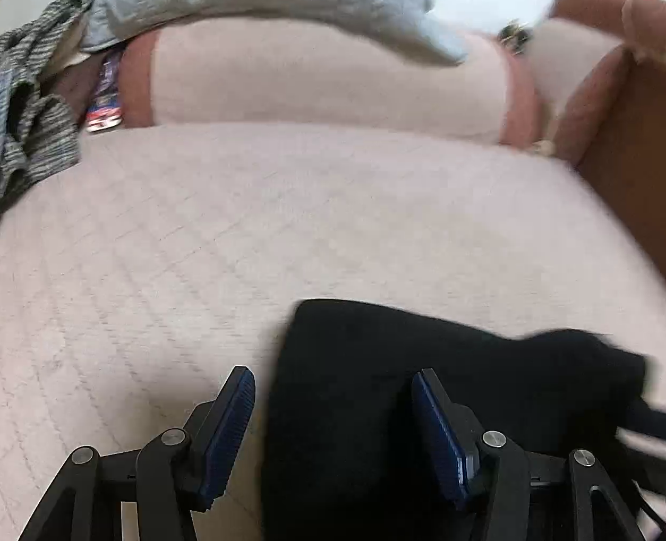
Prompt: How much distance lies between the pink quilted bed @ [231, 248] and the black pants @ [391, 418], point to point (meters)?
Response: Around 0.18 m

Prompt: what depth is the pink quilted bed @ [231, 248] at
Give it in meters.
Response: Around 0.25 m

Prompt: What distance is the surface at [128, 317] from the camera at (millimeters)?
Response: Around 189 mm

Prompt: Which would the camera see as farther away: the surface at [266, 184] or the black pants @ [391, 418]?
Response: The surface at [266, 184]

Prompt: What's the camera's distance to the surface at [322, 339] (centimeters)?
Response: Around 15 cm

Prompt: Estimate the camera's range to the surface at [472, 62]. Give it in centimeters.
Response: Around 46 cm

